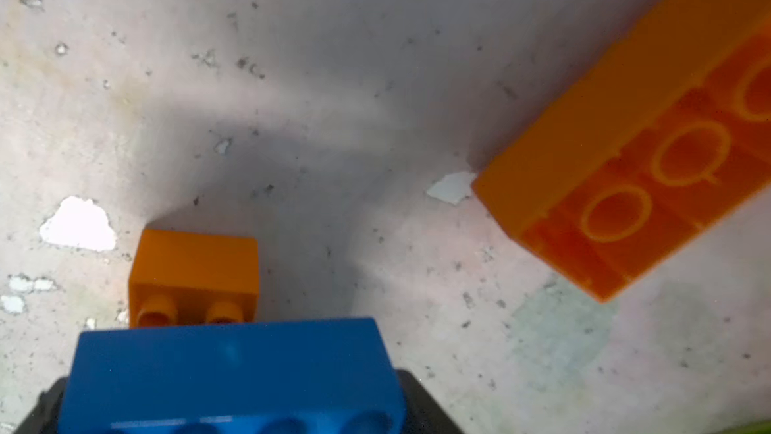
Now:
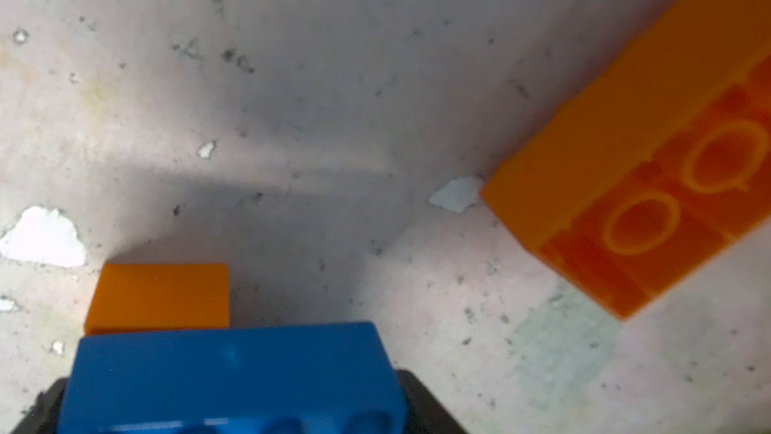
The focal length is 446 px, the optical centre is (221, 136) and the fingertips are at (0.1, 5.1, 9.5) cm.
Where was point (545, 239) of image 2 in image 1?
[526, 227]
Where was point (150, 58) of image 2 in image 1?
[173, 67]
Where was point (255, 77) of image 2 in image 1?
[265, 82]
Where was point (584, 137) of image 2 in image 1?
[564, 135]
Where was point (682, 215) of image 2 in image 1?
[654, 206]
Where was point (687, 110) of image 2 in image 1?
[653, 109]
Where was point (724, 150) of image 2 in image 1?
[691, 146]
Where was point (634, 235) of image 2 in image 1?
[609, 224]
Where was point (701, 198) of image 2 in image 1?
[670, 190]
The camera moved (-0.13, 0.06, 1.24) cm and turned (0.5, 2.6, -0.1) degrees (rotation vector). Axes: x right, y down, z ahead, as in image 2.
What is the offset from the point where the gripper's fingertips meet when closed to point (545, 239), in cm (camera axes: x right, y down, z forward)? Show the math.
Match in image 1: (526, 227)
Lens distortion: small
Without the rotation = (526, 227) rotated by (-0.5, -2.6, 0.1) degrees = (498, 229)
Shift in x = 498 - 545 = -47 px
Pixels from centre = 498 - 221 = 277 px
Depth = (focal length * move right - pixels from centre * move ahead) / shift = (446 * (-0.13) - 277 * 1.24) / (-47) = (-57.98 - 343.48) / (-47) = -401.46 / (-47) = 8.5 cm
Right of the camera: about 6.2 cm
Down from the camera: about 1.8 cm
Offset = (right, down, depth) - fingertips = (6.2, 1.8, 8.5) - (0.1, 5.1, 9.5) = (6.1, -3.3, -1.0) cm
Would closing now pinch that exact spot? no
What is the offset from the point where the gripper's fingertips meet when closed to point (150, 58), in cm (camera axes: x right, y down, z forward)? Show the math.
Match in image 1: (173, 67)
Lens distortion: small
Without the rotation = (173, 67) rotated by (-0.5, -2.6, 0.1) degrees = (153, 70)
Shift in y = 70 - 58 = 12 px
Pixels from centre = 70 - 136 = -66 px
Depth = (focal length * move down - pixels from centre * move ahead) / shift = (446 * 0.06 - (-66) * 1.24) / 12 = (26.76 - (-81.84)) / 12 = 108.6 / 12 = 9.0 cm
Right of the camera = (x - centre x) * depth / focal length = (150 - 221) * 9.0 / 446 = -1.4 cm
Down from the camera = (y - centre y) * depth / focal length = (58 - 136) * 9.0 / 446 = -1.6 cm
Offset = (right, down, depth) - fingertips = (-1.4, -1.6, 9.0) - (0.1, 5.1, 9.5) = (-1.5, -6.7, -0.5) cm
Would closing now pinch that exact spot? no
